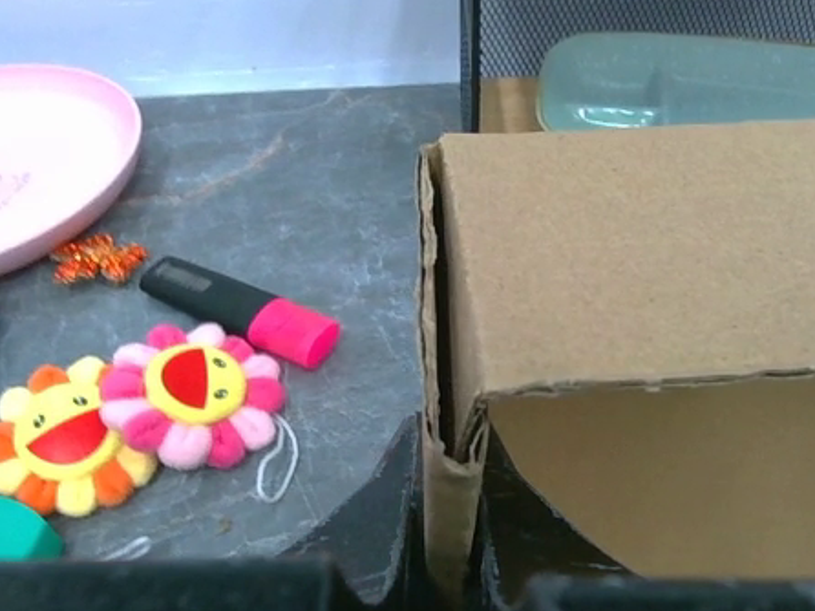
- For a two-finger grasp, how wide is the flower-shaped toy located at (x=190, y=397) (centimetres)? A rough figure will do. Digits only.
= 7
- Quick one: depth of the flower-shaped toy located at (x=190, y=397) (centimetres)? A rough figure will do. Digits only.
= 28
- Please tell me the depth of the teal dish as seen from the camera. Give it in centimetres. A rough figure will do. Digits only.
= 42
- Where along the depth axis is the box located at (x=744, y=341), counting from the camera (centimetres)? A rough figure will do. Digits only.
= 8
